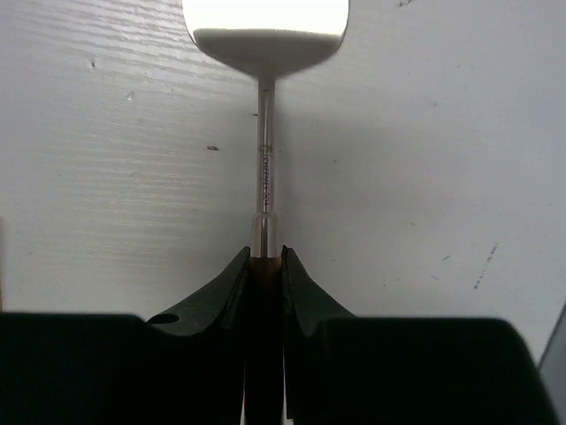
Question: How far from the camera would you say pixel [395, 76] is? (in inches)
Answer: 5.4 inches

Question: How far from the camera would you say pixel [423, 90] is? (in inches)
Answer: 5.5 inches

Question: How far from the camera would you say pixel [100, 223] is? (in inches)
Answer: 5.5 inches

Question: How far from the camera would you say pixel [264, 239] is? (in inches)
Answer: 4.7 inches

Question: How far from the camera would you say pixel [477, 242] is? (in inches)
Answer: 6.5 inches

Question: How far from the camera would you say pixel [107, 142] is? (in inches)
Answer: 5.2 inches

